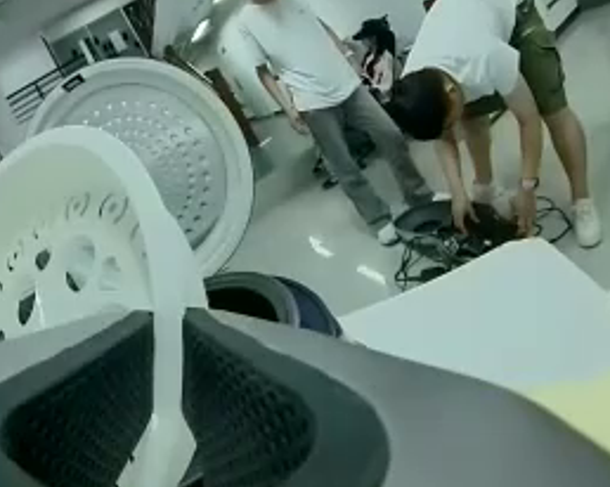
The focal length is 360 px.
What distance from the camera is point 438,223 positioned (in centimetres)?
179.1

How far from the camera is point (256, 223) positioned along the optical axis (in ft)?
9.958

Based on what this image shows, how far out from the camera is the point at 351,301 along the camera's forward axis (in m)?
1.839

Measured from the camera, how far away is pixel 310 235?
254.0 cm

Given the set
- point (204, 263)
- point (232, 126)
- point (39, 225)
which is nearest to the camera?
point (39, 225)

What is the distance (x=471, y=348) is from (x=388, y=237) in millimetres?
1629

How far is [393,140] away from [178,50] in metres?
4.601

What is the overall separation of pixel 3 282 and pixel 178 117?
0.236m

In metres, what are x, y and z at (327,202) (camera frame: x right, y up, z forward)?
(0.177, 0.311, 2.859)

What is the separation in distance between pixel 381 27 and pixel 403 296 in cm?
268.8

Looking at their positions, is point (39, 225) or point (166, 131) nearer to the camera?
point (39, 225)

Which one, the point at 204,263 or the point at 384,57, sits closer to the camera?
the point at 204,263

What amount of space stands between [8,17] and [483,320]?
3514mm

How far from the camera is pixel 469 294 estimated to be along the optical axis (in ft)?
1.735

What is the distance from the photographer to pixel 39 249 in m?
0.165

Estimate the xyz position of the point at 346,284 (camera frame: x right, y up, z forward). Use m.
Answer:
(0.211, -0.210, 1.957)

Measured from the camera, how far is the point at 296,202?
3.080 m

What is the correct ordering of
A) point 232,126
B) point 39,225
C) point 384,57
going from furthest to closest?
point 384,57 > point 232,126 > point 39,225

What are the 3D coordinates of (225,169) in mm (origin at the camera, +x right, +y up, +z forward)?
(-78, 74, 355)

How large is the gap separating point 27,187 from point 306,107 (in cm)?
182.4

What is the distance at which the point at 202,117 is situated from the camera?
33.1cm

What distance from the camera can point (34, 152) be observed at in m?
0.137

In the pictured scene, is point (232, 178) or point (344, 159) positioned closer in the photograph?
point (232, 178)
